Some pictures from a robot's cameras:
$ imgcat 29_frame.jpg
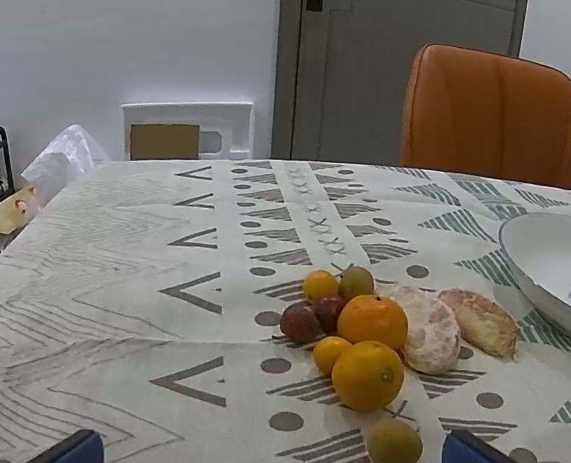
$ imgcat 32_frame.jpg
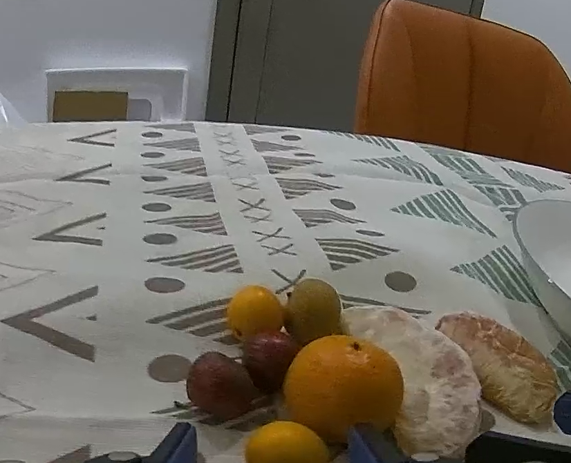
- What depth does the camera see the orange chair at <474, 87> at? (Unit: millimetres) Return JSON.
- {"value_mm": 789}
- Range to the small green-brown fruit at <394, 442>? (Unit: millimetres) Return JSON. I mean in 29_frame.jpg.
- {"value_mm": 226}
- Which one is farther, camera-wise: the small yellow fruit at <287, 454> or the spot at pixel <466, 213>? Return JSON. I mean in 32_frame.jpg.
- {"value": "spot at pixel <466, 213>"}
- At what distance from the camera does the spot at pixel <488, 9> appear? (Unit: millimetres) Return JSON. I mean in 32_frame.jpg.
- {"value_mm": 1569}
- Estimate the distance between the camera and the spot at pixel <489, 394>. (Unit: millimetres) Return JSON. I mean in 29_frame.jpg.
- {"value_mm": 283}
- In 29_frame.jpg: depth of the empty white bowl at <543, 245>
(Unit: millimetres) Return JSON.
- {"value_mm": 437}
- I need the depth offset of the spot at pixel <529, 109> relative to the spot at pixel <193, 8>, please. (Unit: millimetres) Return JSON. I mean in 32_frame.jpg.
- {"value_mm": -687}
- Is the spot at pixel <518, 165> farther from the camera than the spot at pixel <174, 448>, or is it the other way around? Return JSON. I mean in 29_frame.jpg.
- {"value": "spot at pixel <518, 165>"}
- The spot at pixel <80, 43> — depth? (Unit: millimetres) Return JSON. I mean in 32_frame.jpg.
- {"value_mm": 1462}
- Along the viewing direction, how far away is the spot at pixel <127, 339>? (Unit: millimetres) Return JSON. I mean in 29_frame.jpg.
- {"value_mm": 304}
